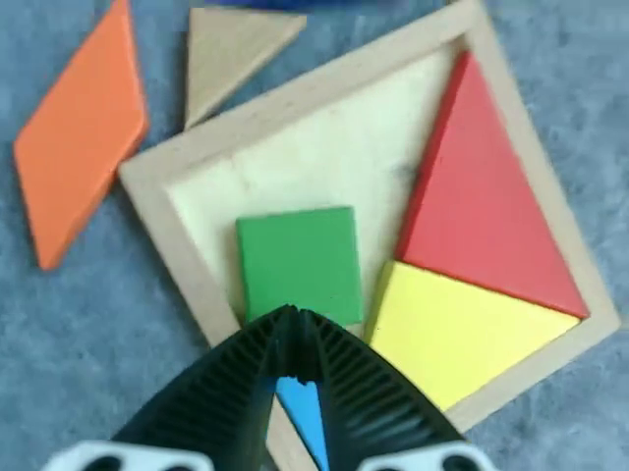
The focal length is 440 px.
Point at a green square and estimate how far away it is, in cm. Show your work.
Location: (300, 260)
Edges: (241, 274), (358, 265)
Apparent span = √((358 − 241)² + (274 − 265)²) = 117 px
Actual span ≈ 3.5 cm
Depth = focal length × actual span ÷ apparent span = 440 × 3.5 ÷ 117 = 13.2 cm
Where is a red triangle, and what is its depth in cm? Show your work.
Location: (481, 221)
Edges: (399, 240), (527, 183)
Apparent span = √((527 − 399)² + (240 − 183)²) = 140 px
Actual span ≈ 4.7 cm
Depth = focal length × actual span ÷ apparent span = 440 × 4.7 ÷ 140 = 14.8 cm
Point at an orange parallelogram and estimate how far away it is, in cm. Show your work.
Location: (83, 146)
Edges: (41, 104), (122, 160)
Apparent span = √((122 − 41)² + (160 − 104)²) = 98 px
Actual span ≈ 2.6 cm
Depth = focal length × actual span ÷ apparent span = 440 × 2.6 ÷ 98 = 11.7 cm
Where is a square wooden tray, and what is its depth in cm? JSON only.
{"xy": [296, 93], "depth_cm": 13.2}
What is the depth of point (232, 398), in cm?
8.8
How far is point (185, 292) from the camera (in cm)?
12.8
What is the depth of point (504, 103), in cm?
14.5
